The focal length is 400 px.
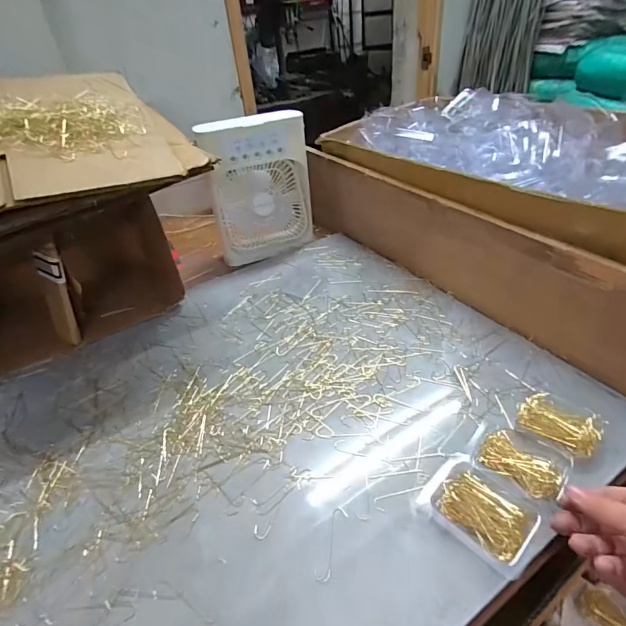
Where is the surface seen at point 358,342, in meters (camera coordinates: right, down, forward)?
(0.064, 0.042, 0.564)

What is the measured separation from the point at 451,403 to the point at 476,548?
6.48 inches

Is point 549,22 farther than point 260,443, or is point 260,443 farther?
point 549,22

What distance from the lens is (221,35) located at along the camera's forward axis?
93.8 cm

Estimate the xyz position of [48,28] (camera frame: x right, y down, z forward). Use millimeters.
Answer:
(-449, -484, 679)

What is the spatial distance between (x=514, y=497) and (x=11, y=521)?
48.5cm

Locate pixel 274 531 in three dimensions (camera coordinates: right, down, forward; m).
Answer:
(-0.036, 0.203, 0.370)

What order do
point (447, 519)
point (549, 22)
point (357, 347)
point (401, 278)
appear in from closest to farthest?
point (447, 519)
point (357, 347)
point (401, 278)
point (549, 22)

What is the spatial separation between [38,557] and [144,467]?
112 mm

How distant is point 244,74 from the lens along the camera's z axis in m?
1.015

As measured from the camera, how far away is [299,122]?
0.712 meters

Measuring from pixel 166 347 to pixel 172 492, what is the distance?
24.3cm

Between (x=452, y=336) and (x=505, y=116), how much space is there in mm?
409

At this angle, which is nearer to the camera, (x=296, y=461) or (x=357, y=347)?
(x=296, y=461)

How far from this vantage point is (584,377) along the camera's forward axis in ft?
1.593

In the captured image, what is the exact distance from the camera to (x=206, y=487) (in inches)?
16.11

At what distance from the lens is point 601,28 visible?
114.9 centimetres

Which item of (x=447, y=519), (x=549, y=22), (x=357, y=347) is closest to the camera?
(x=447, y=519)

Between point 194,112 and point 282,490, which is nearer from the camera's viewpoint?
point 282,490

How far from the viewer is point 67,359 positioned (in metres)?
0.590

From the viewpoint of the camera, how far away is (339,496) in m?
0.390

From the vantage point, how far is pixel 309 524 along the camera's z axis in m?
0.373

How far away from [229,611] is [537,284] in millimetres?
494
